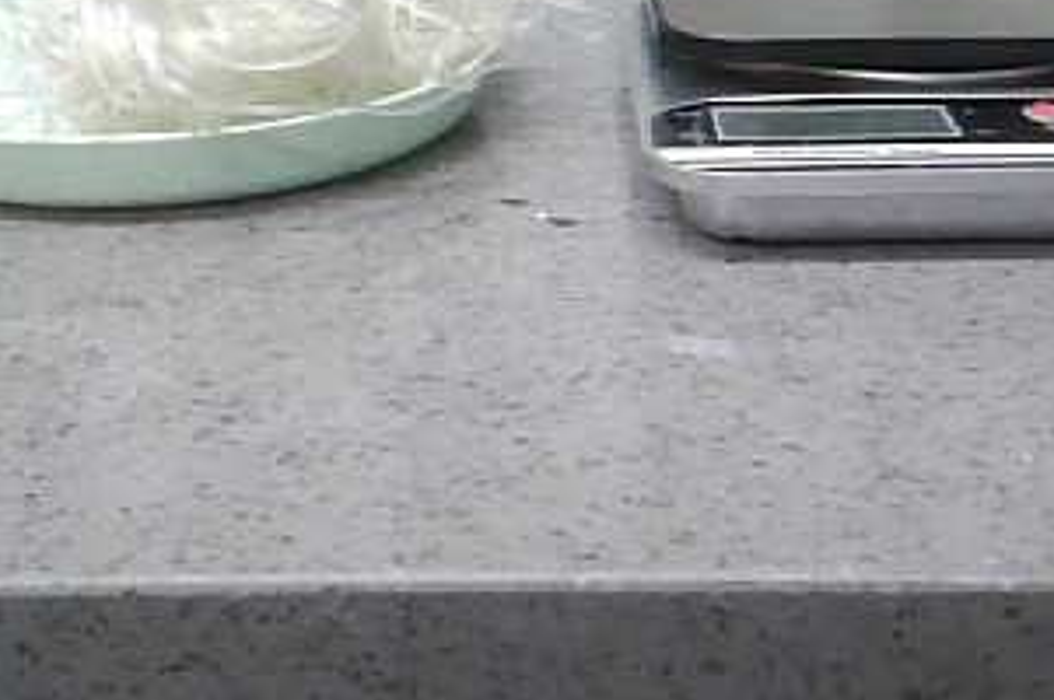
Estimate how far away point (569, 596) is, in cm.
26.0
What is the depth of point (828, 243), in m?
0.375
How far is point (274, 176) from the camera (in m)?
0.399
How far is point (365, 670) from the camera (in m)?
0.264
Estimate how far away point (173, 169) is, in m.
0.387
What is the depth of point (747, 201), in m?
0.362
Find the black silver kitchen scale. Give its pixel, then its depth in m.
(821, 78), 0.420 m
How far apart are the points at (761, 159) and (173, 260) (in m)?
0.133
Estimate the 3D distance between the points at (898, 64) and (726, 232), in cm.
6.8
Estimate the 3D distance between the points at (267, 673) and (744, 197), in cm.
15.1
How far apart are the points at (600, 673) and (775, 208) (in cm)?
13.3
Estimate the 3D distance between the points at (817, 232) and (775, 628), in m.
0.133
